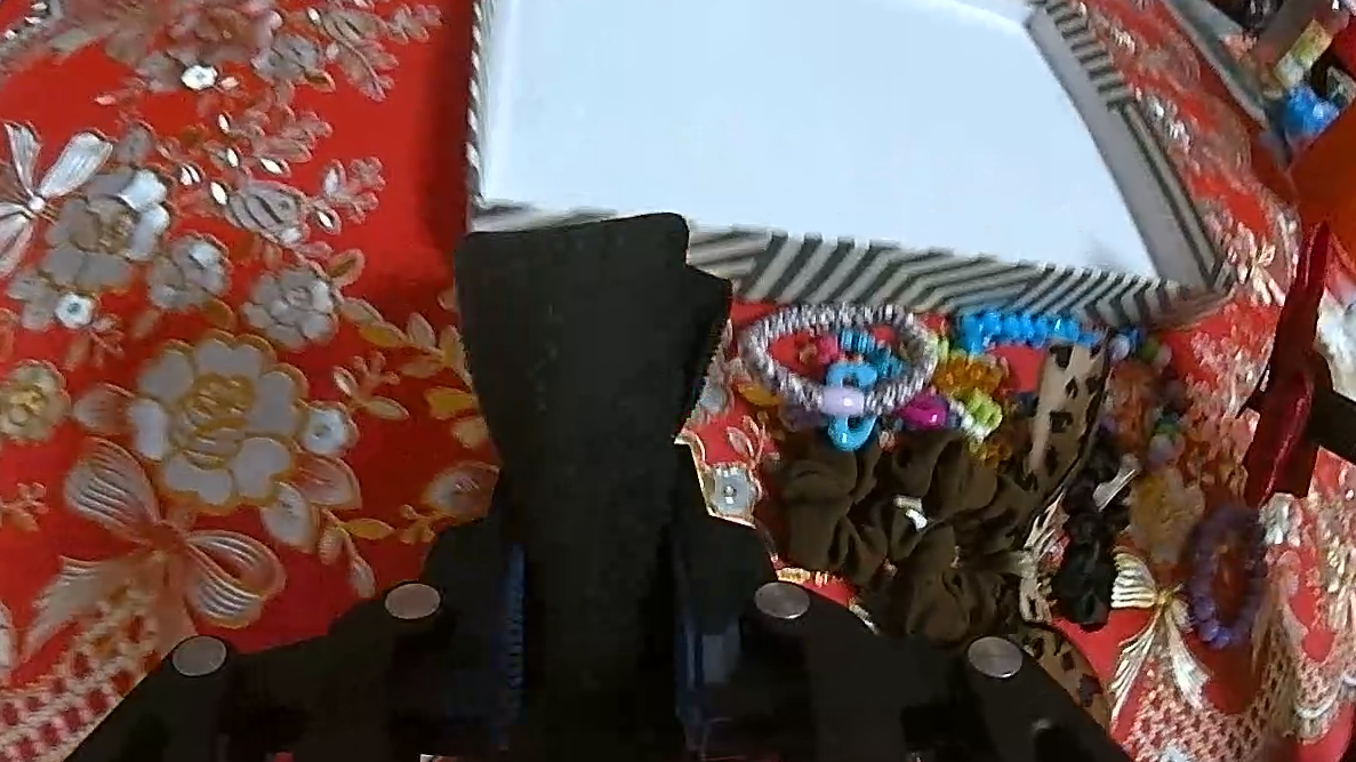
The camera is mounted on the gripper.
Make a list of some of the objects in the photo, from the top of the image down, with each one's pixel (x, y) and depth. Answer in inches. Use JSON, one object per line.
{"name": "beaded bracelet", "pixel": [978, 331], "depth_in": 8.4}
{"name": "beaded bracelet", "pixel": [915, 344], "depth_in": 7.8}
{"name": "beaded bracelet", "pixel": [1165, 442], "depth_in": 8.4}
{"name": "brown scrunchie", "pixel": [930, 531], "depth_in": 6.2}
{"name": "black scrunchie", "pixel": [1082, 585], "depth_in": 6.1}

